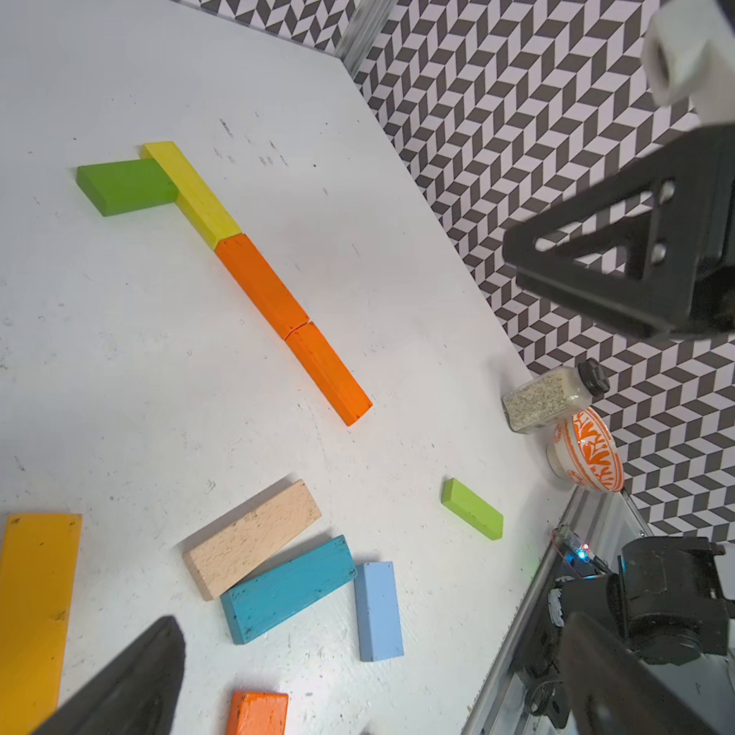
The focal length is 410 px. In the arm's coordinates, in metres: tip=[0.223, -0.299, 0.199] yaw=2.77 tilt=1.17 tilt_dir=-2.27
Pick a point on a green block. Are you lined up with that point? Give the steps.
Green block: pixel (125, 185)
Going straight down, the gripper lands at: (149, 657)
Gap right in the image: about -0.094 m
Gap up in the image: about 0.276 m
Image right, in the arm's axes = (cos(yaw), sin(yaw)) = (cos(2.77), sin(2.77)) = (-0.932, 0.363)
Image up, in the arm's axes = (-sin(yaw), cos(yaw)) = (-0.363, -0.932)
Move = gap right * image right + gap up * image up = -0.094 * (-0.932, 0.363) + 0.276 * (-0.363, -0.932) = (-0.013, -0.291) m
Target = tip + move = (0.223, -0.299) + (-0.013, -0.291) = (0.210, -0.590) m
Distance to move = sqrt((-0.013)^2 + (-0.291)^2) = 0.291 m
Lined up (within 0.02 m)? 0.291 >= 0.02, so no
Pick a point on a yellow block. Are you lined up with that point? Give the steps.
Yellow block: pixel (19, 669)
Going straight down, the gripper lands at: (149, 657)
Gap right in the image: about -0.056 m
Gap up in the image: about -0.006 m
Image right, in the arm's axes = (cos(yaw), sin(yaw)) = (cos(2.77), sin(2.77)) = (-0.932, 0.363)
Image up, in the arm's axes = (-sin(yaw), cos(yaw)) = (-0.363, -0.932)
Move = gap right * image right + gap up * image up = -0.056 * (-0.932, 0.363) + (-0.006) * (-0.363, -0.932) = (0.054, -0.015) m
Target = tip + move = (0.223, -0.299) + (0.054, -0.015) = (0.277, -0.314) m
Distance to move = sqrt(0.054^2 + (-0.015)^2) = 0.056 m
Lined up (within 0.02 m)? 0.056 >= 0.02, so no
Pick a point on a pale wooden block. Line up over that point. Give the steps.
Pale wooden block: pixel (248, 542)
Going straight down, the gripper lands at: (149, 657)
Gap right in the image: about 0.042 m
Gap up in the image: about 0.058 m
Image right, in the arm's axes = (cos(yaw), sin(yaw)) = (cos(2.77), sin(2.77)) = (-0.932, 0.363)
Image up, in the arm's axes = (-sin(yaw), cos(yaw)) = (-0.363, -0.932)
Move = gap right * image right + gap up * image up = 0.042 * (-0.932, 0.363) + 0.058 * (-0.363, -0.932) = (-0.060, -0.039) m
Target = tip + move = (0.223, -0.299) + (-0.060, -0.039) = (0.163, -0.338) m
Distance to move = sqrt((-0.060)^2 + (-0.039)^2) = 0.072 m
Lined up already (within 0.02 m)? 0.072 >= 0.02, so no
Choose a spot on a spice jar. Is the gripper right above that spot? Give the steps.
Spice jar: pixel (558, 394)
Going straight down, the gripper lands at: (149, 657)
Gap right in the image: about 0.365 m
Gap up in the image: about 0.247 m
Image right, in the arm's axes = (cos(yaw), sin(yaw)) = (cos(2.77), sin(2.77)) = (-0.932, 0.363)
Image up, in the arm's axes = (-sin(yaw), cos(yaw)) = (-0.363, -0.932)
Move = gap right * image right + gap up * image up = 0.365 * (-0.932, 0.363) + 0.247 * (-0.363, -0.932) = (-0.430, -0.098) m
Target = tip + move = (0.223, -0.299) + (-0.430, -0.098) = (-0.207, -0.397) m
Distance to move = sqrt((-0.430)^2 + (-0.098)^2) = 0.441 m
Lined up (within 0.02 m)? 0.441 >= 0.02, so no
